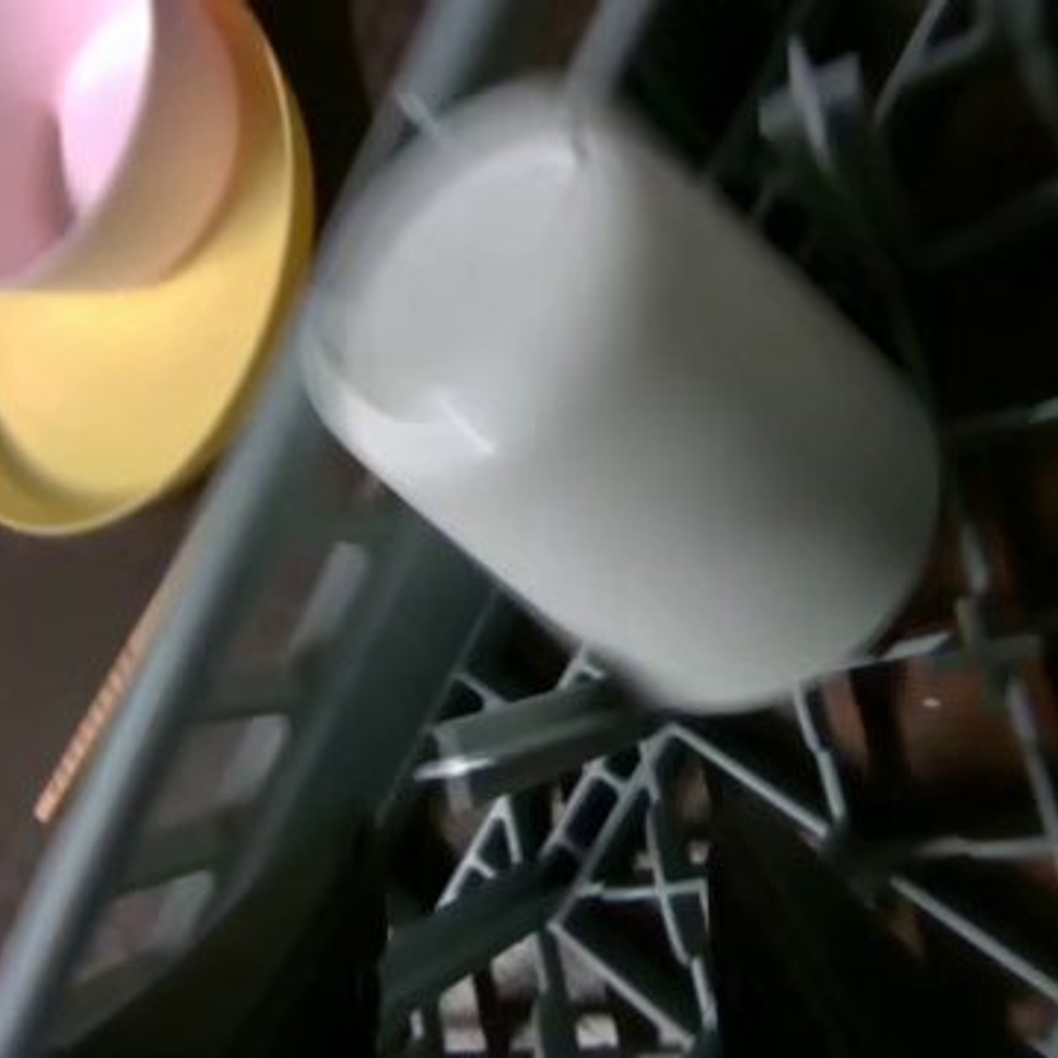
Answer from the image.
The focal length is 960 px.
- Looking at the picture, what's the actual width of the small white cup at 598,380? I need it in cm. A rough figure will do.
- 6 cm
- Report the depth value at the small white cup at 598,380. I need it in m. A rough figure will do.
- 0.12 m
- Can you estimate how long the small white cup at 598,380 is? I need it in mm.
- 99 mm
